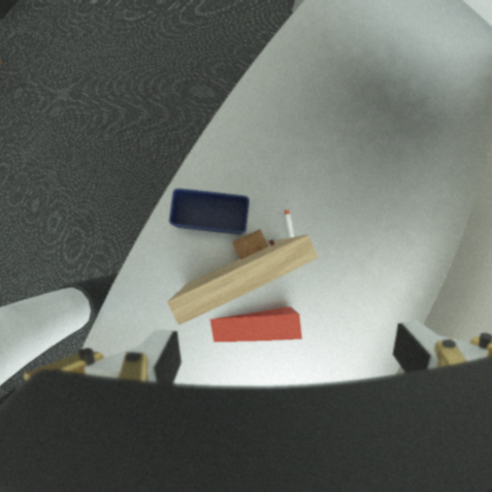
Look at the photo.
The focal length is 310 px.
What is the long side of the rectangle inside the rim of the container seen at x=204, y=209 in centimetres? 11.7
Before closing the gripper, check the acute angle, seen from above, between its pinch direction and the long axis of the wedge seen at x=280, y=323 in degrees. 7
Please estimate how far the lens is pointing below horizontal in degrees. 86
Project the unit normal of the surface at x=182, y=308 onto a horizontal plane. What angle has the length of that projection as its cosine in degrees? 90
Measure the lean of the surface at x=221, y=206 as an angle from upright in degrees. 89
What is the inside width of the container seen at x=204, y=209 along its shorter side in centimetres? 5.4
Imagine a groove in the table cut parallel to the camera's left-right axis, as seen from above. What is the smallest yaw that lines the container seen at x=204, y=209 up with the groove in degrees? 6
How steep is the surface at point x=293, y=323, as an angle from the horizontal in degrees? 24
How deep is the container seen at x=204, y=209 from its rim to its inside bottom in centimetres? 5.5
